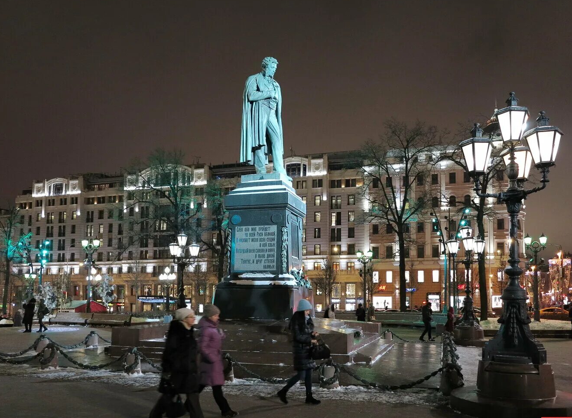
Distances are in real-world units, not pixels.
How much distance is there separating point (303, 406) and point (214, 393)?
1.79m

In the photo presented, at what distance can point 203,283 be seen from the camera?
78347 millimetres

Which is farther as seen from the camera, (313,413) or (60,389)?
(60,389)

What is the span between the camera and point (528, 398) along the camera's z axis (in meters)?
8.02

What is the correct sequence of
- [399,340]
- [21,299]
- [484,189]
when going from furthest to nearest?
[21,299], [484,189], [399,340]

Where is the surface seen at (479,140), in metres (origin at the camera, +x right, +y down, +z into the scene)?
(3.19, -1.14, 9.27)

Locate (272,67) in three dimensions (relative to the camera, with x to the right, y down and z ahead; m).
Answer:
(-0.41, -4.26, 16.89)

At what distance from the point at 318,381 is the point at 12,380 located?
6.29 metres

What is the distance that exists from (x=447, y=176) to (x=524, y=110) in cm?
6865

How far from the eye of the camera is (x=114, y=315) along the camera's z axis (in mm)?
35200

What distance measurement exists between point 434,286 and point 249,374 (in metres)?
66.4

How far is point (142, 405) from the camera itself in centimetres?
891

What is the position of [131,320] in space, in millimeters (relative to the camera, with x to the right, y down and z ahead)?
(-8687, 6280, 31624)

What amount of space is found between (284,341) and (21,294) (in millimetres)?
72364

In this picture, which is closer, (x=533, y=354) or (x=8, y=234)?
(x=533, y=354)

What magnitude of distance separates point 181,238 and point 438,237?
57675 mm

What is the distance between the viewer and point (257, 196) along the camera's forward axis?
15.6 m

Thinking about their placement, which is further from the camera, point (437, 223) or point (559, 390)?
point (437, 223)

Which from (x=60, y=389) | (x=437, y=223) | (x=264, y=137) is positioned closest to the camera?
(x=60, y=389)

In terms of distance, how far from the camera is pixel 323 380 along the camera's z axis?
35.0ft

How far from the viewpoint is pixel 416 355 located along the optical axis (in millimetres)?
16879

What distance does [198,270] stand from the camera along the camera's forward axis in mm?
79352

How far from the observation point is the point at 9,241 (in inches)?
2085
